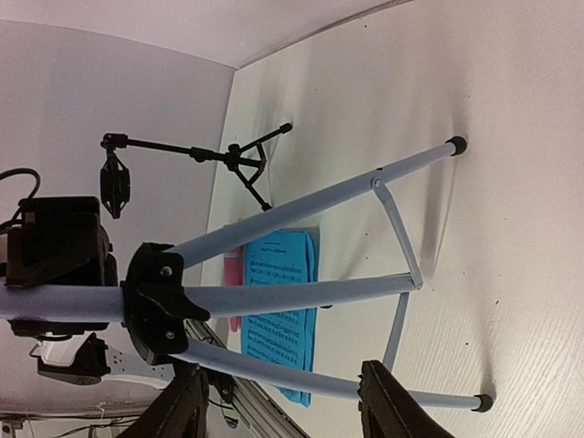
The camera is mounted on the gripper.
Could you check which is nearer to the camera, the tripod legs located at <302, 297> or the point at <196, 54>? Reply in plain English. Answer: The nearer one is the tripod legs located at <302, 297>.
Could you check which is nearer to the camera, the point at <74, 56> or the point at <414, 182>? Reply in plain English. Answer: The nearer one is the point at <414, 182>.
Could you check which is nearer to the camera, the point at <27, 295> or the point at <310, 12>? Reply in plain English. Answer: The nearer one is the point at <27, 295>.
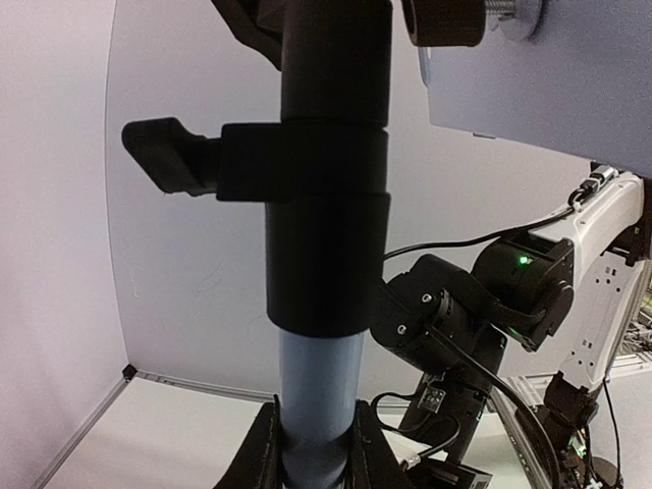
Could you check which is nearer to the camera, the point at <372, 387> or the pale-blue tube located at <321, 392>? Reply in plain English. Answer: The nearer one is the pale-blue tube located at <321, 392>.
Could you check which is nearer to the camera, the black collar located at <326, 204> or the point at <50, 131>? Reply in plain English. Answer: The nearer one is the black collar located at <326, 204>.
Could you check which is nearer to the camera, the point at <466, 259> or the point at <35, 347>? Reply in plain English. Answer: The nearer one is the point at <35, 347>.
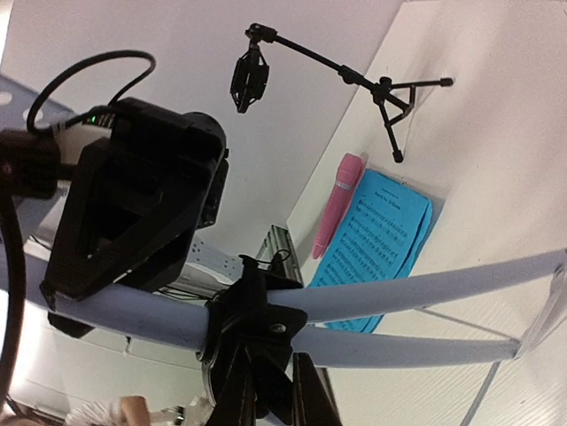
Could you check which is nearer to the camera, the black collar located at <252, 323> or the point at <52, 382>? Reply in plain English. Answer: The nearer one is the black collar located at <252, 323>.
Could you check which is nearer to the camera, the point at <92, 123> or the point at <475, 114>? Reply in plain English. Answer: The nearer one is the point at <92, 123>.
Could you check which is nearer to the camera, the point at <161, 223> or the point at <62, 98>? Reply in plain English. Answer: The nearer one is the point at <161, 223>.
